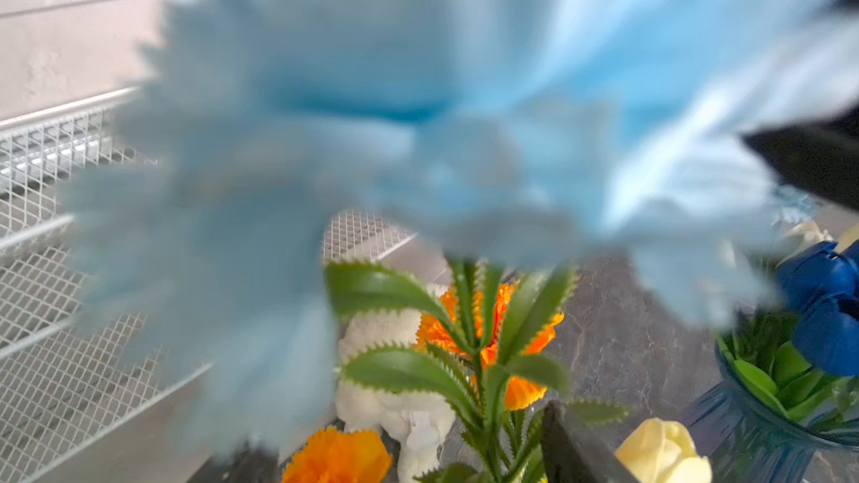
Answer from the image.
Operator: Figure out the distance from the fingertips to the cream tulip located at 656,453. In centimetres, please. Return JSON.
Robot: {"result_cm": 12.8}
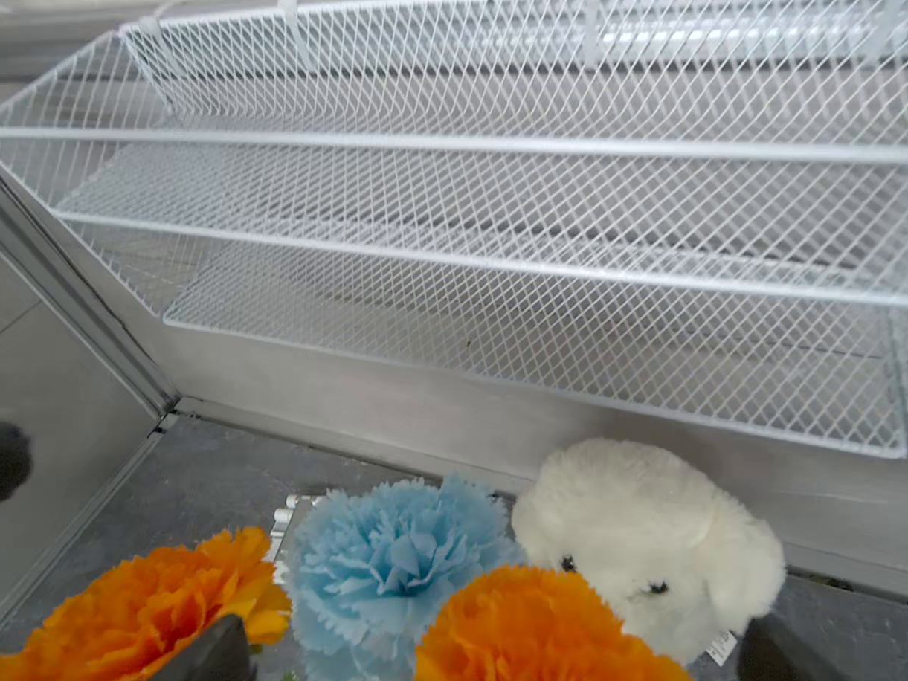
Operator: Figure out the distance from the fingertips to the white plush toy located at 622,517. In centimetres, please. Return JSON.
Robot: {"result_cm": 19.9}
